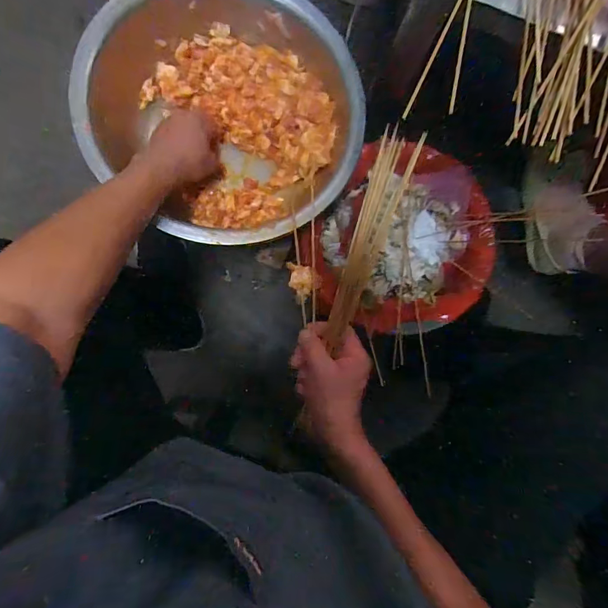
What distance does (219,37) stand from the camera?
0.52 metres

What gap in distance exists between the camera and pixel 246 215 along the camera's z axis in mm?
524

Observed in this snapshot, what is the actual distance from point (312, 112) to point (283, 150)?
6.0 cm

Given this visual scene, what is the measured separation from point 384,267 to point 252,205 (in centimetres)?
21.3

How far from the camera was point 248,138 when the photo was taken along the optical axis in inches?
21.26

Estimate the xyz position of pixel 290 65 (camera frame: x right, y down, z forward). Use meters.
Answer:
(-0.017, -0.313, 0.526)

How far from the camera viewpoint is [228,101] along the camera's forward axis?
1.712 feet

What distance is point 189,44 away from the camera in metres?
0.52

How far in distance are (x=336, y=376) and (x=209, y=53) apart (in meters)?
0.44

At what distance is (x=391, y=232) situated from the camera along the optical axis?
0.58 m

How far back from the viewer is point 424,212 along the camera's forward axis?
58.8 centimetres

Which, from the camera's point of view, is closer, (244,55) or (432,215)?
(244,55)

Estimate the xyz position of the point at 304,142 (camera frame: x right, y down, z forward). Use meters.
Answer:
(0.000, -0.204, 0.507)

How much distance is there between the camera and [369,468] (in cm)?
36.6

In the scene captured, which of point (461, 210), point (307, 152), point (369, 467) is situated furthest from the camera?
point (461, 210)

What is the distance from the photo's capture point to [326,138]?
51.2 centimetres

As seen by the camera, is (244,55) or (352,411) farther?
(244,55)

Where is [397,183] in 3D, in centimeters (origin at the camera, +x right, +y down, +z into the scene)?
(13.6, -17.5, 58.4)

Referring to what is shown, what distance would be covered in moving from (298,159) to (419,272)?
0.790 ft

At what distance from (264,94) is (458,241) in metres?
0.34

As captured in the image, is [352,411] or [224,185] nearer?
[352,411]

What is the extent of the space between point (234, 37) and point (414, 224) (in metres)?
0.35

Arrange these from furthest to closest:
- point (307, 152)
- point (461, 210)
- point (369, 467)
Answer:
point (461, 210) > point (307, 152) > point (369, 467)
